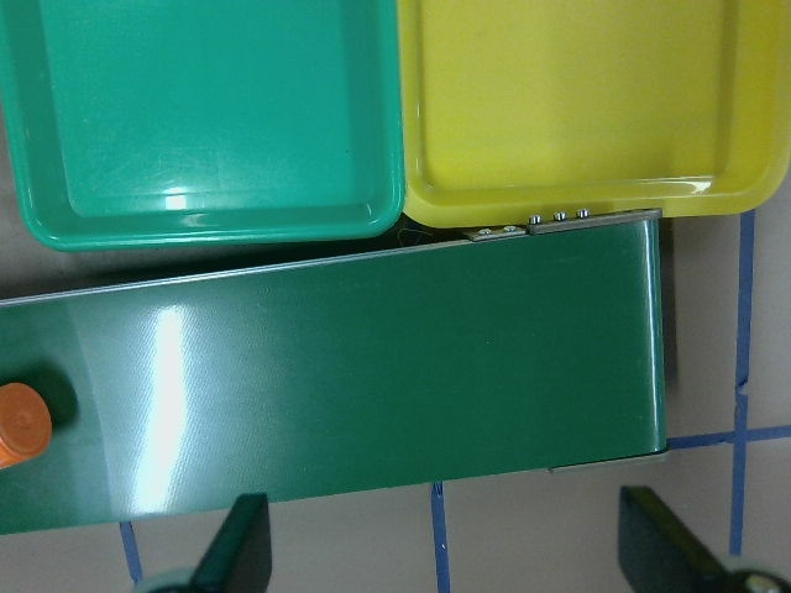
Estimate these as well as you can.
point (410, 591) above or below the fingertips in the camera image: below
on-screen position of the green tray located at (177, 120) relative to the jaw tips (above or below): above
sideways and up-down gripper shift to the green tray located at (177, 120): left: 6.3 in, up: 5.9 in
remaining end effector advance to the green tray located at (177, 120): 9.5 in
